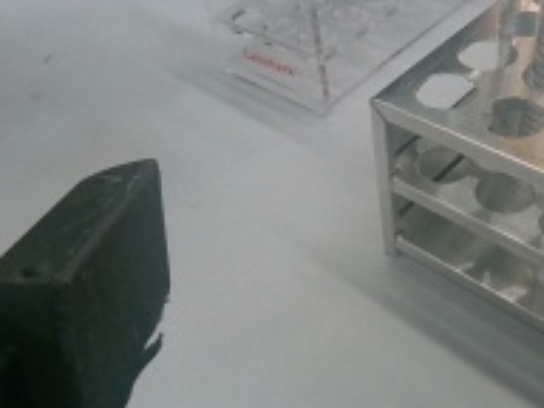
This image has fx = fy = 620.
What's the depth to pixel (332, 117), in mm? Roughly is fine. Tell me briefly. 306 millimetres.
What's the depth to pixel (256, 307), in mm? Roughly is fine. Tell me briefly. 232 millimetres.
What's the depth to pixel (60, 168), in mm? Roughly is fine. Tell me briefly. 316 millimetres.
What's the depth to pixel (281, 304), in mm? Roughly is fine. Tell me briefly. 232 millimetres.
